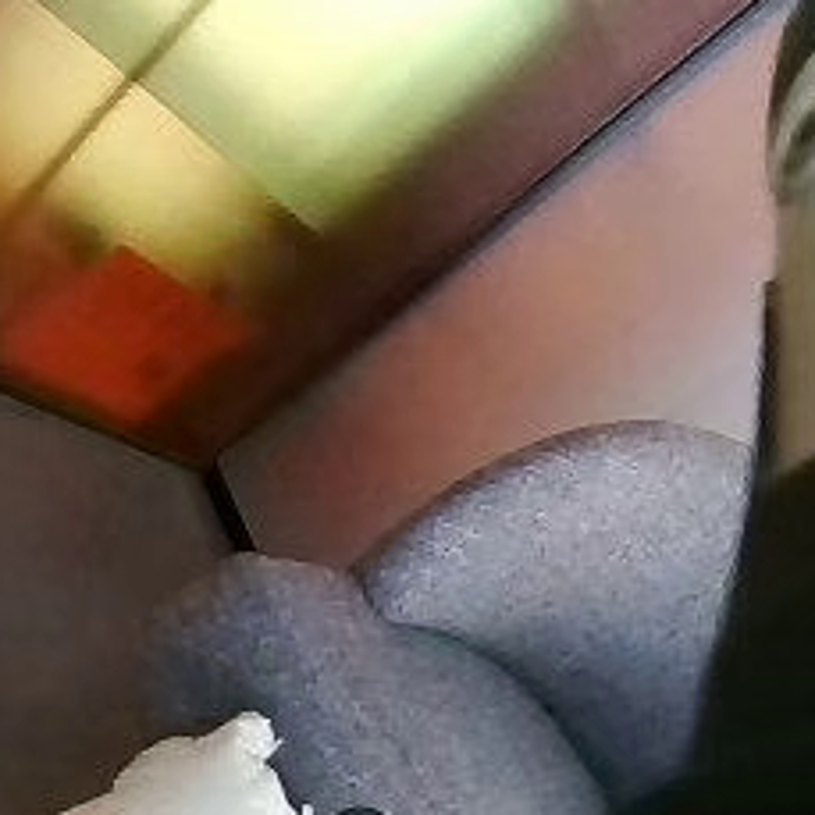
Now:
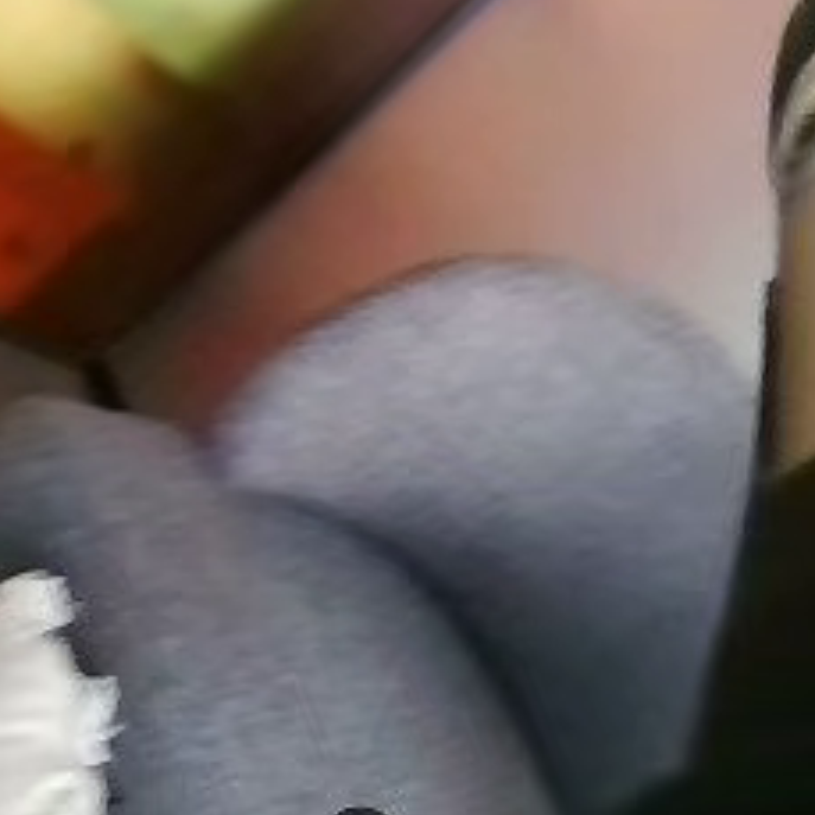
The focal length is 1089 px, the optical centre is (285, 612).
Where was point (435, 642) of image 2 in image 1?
[550, 754]
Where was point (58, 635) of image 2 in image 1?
[269, 767]
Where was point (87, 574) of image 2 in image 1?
[288, 713]
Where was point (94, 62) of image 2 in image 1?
[235, 219]
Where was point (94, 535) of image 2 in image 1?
[296, 680]
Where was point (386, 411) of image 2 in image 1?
[520, 556]
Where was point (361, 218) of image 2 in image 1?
[462, 348]
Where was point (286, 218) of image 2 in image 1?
[391, 344]
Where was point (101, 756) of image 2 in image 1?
out of view
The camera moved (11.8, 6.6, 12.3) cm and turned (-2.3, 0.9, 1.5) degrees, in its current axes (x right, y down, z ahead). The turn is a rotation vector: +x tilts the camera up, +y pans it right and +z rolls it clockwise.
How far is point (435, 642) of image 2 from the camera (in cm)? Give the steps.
Same point in image 1: (550, 754)
Lens distortion: small
With the camera's turn undone = (550, 754) rotated by (2.3, -0.9, -1.5) degrees = (534, 703)
Shift in x = 534 − 435 = 99 px
Pixels from centre = 534 − 285 = 249 px
Depth = (focal length × move right − pixels from centre × move ahead) / shift = (1089 × 11.8 − 249 × 12.3) / 99 = (12850.2 − 3062.7) / 99 = 9787.5 / 99 = 98.9 cm
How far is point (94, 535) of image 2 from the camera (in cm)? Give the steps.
Same point in image 1: (296, 680)
Lens distortion: small
With the camera's turn undone = (296, 680) rotated by (2.3, -0.9, -1.5) degrees = (280, 636)
Shift in x = 280 − 94 = 186 px
Pixels from centre = 280 − 285 = -5 px
Depth = (focal length × move right − pixels from centre × move ahead) / shift = (1089 × 11.8 − (-5) × 12.3) / 186 = (12850.2 − (-61.5)) / 186 = 12911.7 / 186 = 69.4 cm
